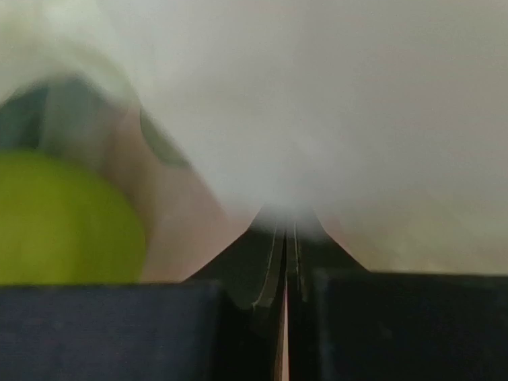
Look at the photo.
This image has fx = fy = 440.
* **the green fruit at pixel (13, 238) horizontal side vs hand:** left
